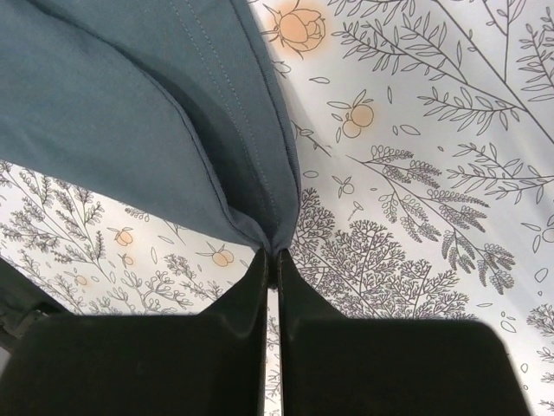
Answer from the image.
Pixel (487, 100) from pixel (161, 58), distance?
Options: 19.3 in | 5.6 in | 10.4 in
5.6 in
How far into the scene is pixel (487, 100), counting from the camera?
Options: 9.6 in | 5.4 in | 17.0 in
5.4 in
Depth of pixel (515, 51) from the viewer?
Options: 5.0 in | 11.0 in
5.0 in
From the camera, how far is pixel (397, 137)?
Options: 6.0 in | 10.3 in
6.0 in
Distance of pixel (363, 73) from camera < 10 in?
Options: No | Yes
Yes
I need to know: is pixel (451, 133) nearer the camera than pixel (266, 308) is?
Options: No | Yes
No
